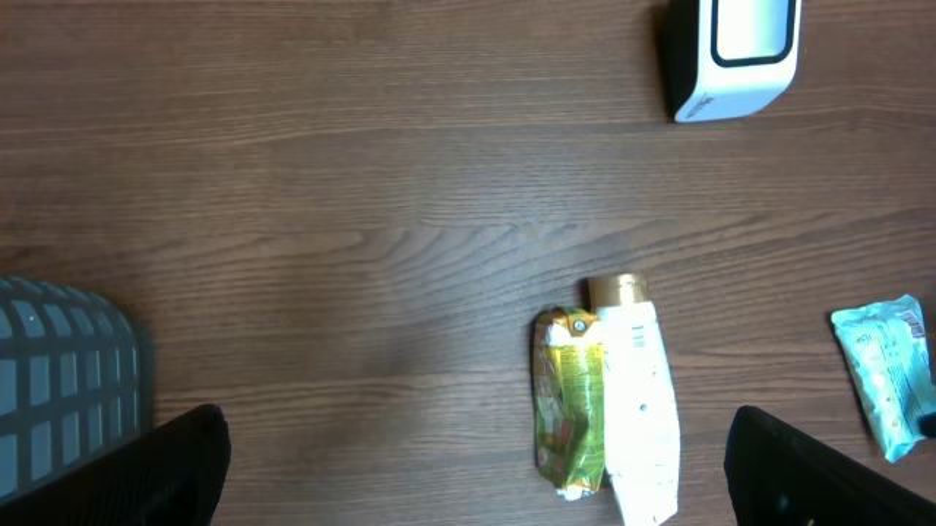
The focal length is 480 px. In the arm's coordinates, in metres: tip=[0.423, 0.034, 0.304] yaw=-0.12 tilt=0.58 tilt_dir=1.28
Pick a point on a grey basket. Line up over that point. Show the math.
Grey basket: pixel (76, 371)
Spot straight below the gripper: (427, 345)
Error right in the image ≈ -0.211 m
Error up in the image ≈ -0.011 m
Image right, in the arm's axes = (cos(yaw), sin(yaw)) = (cos(-0.12), sin(-0.12)) = (0.993, -0.120)
Image up, in the arm's axes = (-sin(yaw), cos(yaw)) = (0.120, 0.993)
Move = error right * image right + error up * image up = -0.211 * (0.993, -0.120) + (-0.011) * (0.120, 0.993) = (-0.211, 0.014) m
Target = tip + move = (0.423, 0.034) + (-0.211, 0.014) = (0.212, 0.048) m
Length of the move = sqrt((-0.211)^2 + 0.014^2) = 0.211 m
Lined up already (within 0.02 m)? 0.211 >= 0.02, so no
